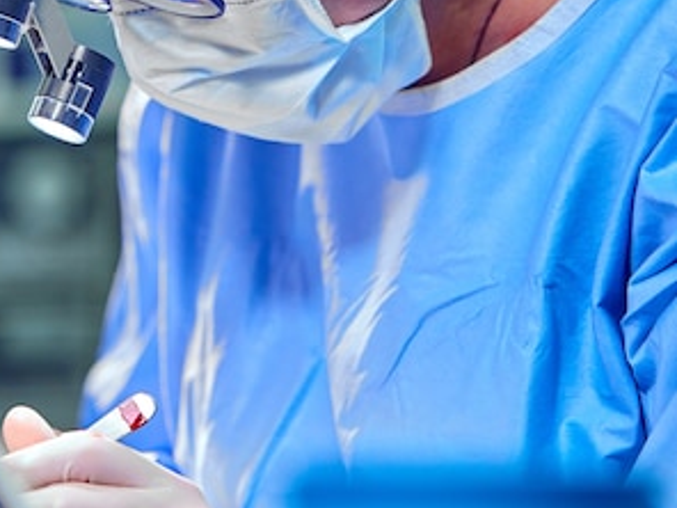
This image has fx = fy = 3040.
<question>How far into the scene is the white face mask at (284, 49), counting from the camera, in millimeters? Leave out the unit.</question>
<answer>1362</answer>
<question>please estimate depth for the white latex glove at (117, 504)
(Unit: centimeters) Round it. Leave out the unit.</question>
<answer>126</answer>
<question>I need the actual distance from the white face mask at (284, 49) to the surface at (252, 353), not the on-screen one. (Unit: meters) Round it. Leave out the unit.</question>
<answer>0.17</answer>
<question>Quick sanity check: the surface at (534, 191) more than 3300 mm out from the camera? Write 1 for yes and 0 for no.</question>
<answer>0</answer>
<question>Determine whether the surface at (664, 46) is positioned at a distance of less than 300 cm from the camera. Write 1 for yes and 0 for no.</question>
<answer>1</answer>
